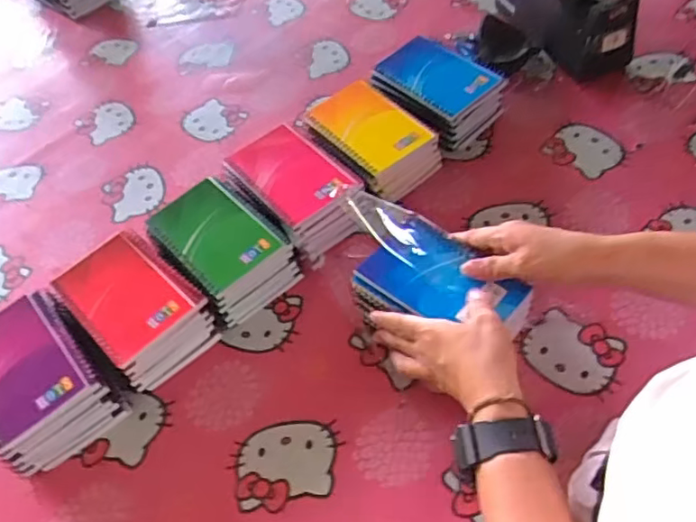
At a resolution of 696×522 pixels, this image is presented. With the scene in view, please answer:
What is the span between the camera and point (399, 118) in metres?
0.633

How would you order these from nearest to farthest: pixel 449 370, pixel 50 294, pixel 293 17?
pixel 449 370 < pixel 50 294 < pixel 293 17

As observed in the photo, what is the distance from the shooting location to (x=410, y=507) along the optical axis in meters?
0.463

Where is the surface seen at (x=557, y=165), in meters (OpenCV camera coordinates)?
(0.230, -0.105, 0.651)

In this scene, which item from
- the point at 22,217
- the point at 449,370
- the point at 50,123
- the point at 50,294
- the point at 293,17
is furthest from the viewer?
the point at 293,17

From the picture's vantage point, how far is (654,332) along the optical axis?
0.524m

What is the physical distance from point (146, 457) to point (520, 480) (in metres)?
0.316

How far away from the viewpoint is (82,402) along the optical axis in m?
0.492

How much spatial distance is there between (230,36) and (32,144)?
0.319 m

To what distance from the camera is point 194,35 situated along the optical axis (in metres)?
0.879

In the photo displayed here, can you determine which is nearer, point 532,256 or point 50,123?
point 532,256

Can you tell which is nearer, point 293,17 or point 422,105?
point 422,105

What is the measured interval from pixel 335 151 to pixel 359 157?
1.15 inches

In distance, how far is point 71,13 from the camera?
945 millimetres

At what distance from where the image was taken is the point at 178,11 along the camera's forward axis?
94.4cm

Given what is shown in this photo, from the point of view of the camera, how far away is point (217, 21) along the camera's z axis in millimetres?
909

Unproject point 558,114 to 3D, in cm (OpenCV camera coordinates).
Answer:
(25.1, -17.5, 70.5)

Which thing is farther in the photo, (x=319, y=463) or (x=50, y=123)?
(x=50, y=123)

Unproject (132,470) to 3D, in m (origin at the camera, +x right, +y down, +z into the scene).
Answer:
(-0.182, 0.177, 0.500)

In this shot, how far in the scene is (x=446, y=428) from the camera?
0.492 meters

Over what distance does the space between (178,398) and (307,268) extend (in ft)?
0.568

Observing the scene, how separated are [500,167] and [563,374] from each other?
0.817ft

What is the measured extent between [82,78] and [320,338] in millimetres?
574
